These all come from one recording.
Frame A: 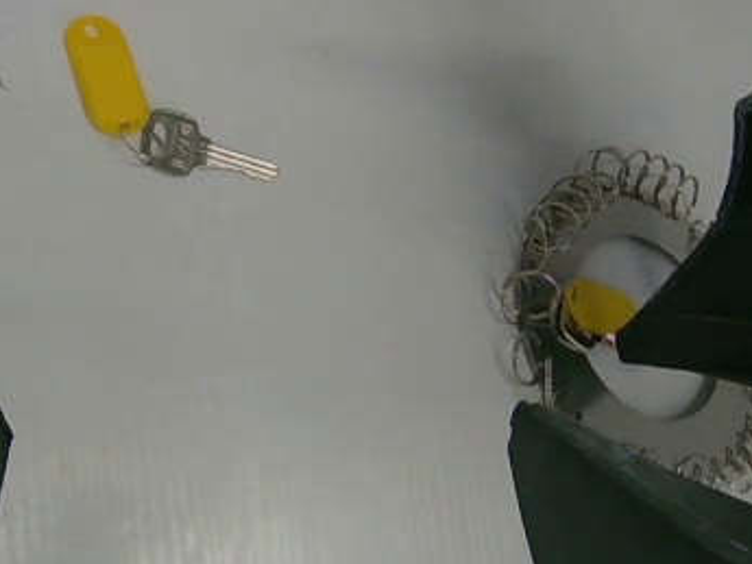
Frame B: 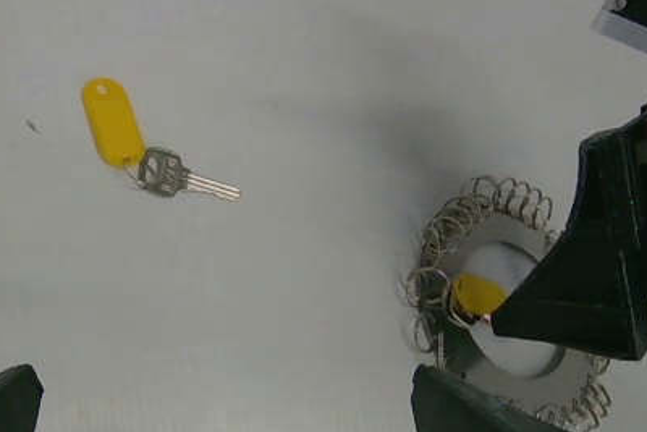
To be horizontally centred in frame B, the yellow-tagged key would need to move right.
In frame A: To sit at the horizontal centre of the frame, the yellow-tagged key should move right.
